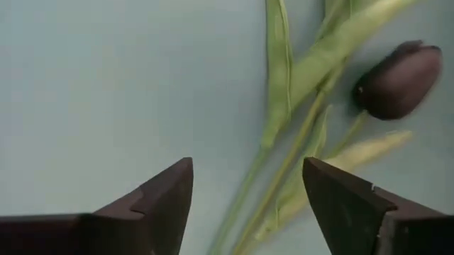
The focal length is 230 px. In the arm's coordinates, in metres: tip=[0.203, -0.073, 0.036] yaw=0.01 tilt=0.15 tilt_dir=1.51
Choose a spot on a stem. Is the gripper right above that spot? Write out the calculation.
Stem: pixel (264, 151)
Where the gripper would land: (246, 139)
Gap right in the image ≈ 0.013 m
Gap up in the image ≈ -0.009 m
Image right, in the arm's axes = (cos(yaw), sin(yaw)) = (cos(0.01), sin(0.01)) = (1.000, 0.010)
Image up, in the arm's axes = (-sin(yaw), cos(yaw)) = (-0.010, 1.000)
Move = gap right × image right + gap up × image up = 0.013 × (1.000, 0.010) + (-0.009) × (-0.010, 1.000) = (0.013, -0.009) m
Target = tip + move = (0.203, -0.073) + (0.013, -0.009) = (0.216, -0.082) m
Length of the move = √(0.013² + (-0.009)²) = 0.016 m
Lined up (within 0.02 m)? 0.016 < 0.02, so yes
